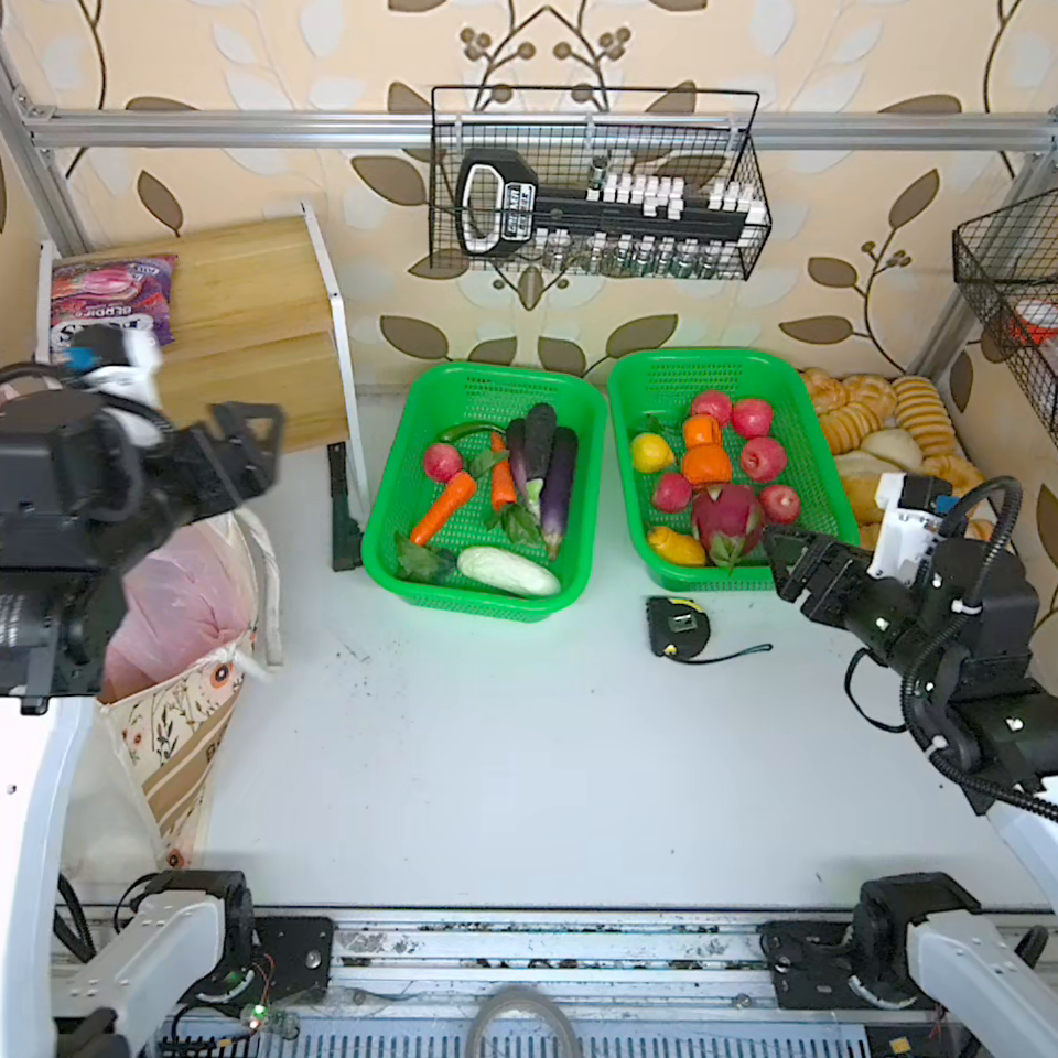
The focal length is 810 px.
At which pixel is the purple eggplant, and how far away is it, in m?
(541, 452), 1.070 m
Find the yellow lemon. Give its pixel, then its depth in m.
(650, 454), 1.090 m
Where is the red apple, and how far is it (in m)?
(764, 460), 1.071 m
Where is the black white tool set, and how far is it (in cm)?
(499, 206), 84.9 cm
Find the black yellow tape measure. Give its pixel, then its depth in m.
(676, 626), 0.948 m
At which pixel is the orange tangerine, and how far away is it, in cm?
(704, 464), 105.7 cm
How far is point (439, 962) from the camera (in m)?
0.763
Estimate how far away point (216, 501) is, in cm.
55.6
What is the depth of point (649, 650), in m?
0.951
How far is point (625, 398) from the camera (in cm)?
110.3
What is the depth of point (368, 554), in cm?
92.5
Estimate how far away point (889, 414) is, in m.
1.157
